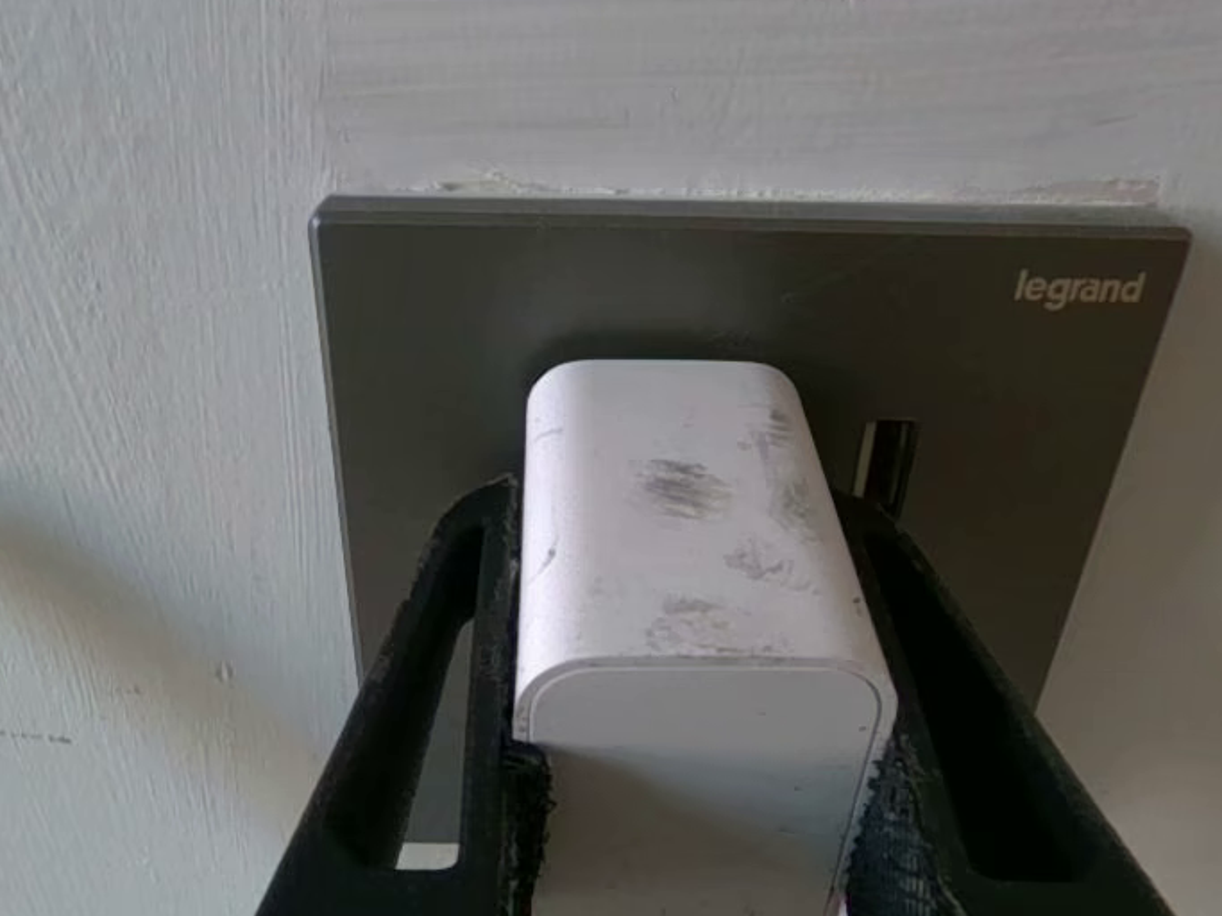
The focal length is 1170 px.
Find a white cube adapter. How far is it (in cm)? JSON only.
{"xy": [704, 678], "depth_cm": 8.9}
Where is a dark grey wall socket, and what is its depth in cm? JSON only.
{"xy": [950, 321], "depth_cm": 11.8}
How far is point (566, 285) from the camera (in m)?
0.117
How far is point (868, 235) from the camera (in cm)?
11.4
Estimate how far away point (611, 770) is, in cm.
9.4
